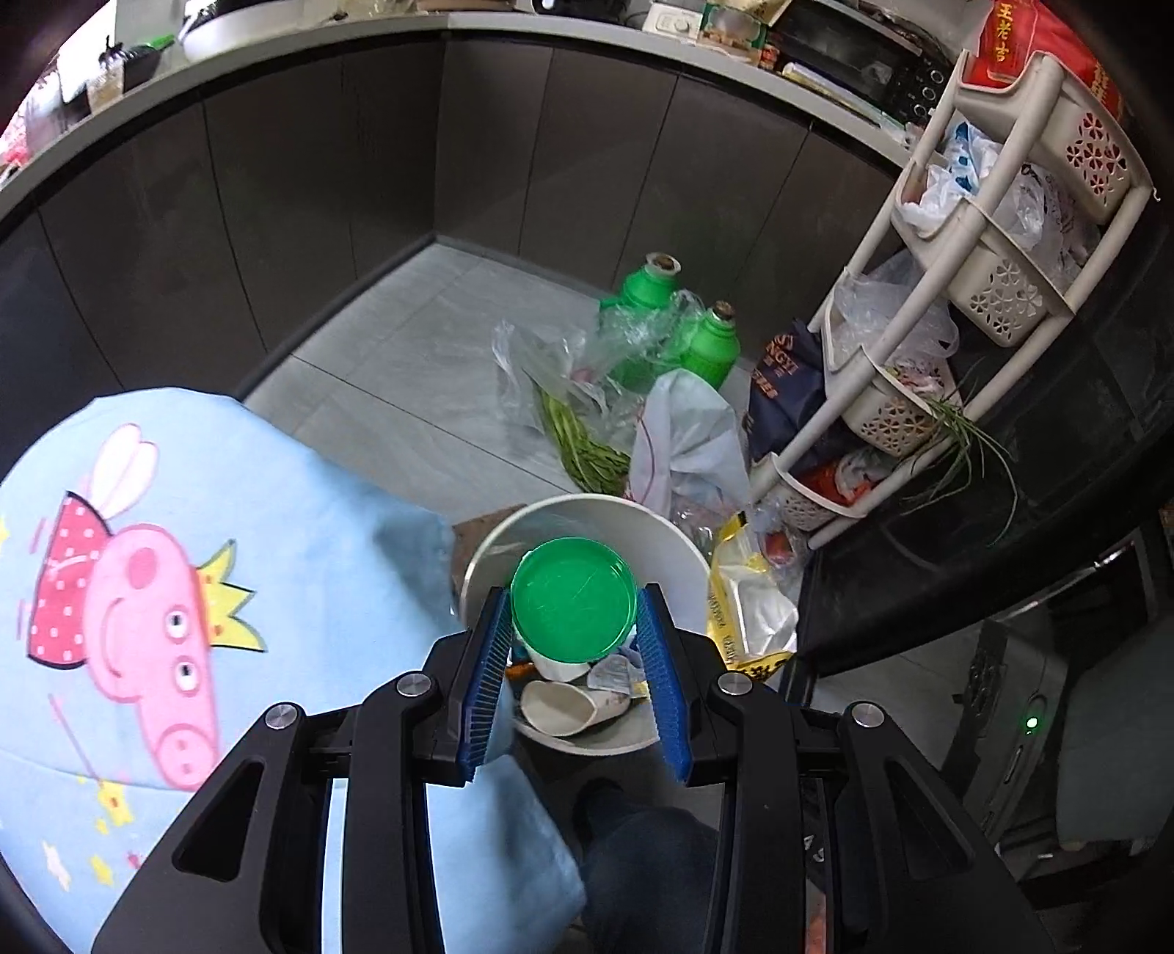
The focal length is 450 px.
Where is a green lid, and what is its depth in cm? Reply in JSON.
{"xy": [572, 594], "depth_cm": 12.1}
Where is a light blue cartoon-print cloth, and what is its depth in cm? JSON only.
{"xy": [193, 571], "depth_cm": 17.4}
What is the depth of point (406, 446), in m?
0.897
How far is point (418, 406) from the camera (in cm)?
95.2
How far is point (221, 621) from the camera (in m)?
0.167
